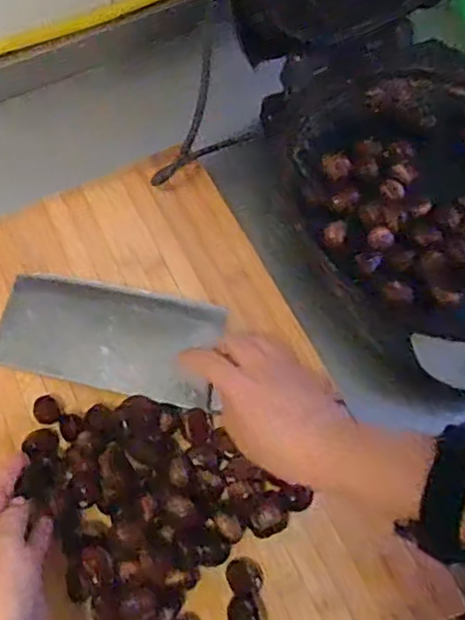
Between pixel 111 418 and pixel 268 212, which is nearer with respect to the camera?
pixel 111 418

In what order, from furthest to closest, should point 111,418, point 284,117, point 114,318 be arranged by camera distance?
point 284,117 > point 114,318 > point 111,418

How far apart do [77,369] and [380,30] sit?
0.460 meters

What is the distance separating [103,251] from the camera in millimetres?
601

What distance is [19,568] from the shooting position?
39.5 cm

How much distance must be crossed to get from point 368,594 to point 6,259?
415mm

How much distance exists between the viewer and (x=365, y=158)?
24.99 inches

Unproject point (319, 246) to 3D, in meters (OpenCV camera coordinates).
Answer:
(0.075, -0.061, 0.601)

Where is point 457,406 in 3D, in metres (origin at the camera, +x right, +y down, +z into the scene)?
(0.184, 0.078, 0.596)

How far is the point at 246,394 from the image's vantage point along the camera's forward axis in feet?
1.538

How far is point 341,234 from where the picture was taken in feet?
1.963

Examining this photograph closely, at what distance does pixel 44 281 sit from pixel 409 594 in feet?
1.286

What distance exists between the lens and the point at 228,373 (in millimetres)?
482

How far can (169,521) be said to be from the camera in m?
0.495

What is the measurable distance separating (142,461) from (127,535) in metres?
0.055

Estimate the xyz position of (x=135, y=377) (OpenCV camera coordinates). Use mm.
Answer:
(-89, 59, 558)

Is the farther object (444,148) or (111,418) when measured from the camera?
(444,148)

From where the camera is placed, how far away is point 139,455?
1.643ft

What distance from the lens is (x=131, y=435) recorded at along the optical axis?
512 millimetres

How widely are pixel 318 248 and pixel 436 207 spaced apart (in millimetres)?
120

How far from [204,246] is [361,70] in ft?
0.830

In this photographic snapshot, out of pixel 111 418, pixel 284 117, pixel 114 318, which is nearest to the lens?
pixel 111 418
